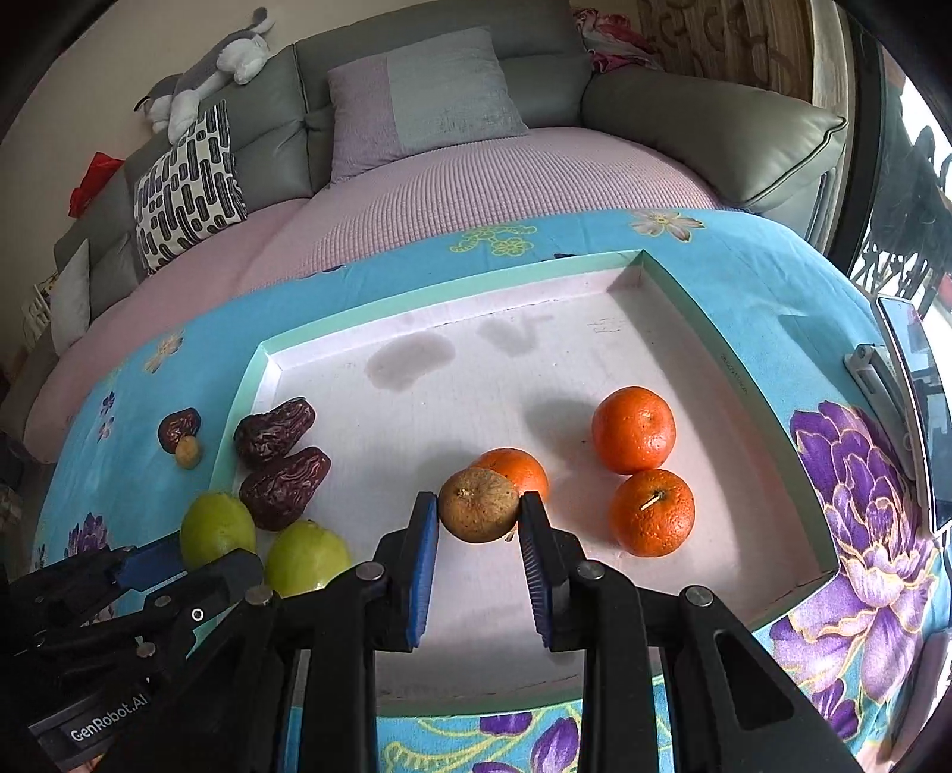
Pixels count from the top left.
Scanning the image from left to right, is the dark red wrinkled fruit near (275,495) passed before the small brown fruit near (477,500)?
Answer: Yes
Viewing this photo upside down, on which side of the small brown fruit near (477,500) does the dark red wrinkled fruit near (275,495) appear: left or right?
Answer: Right
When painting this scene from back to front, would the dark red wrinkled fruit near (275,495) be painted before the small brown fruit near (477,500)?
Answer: Yes
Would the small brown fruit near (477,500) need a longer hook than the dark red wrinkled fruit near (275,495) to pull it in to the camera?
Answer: No
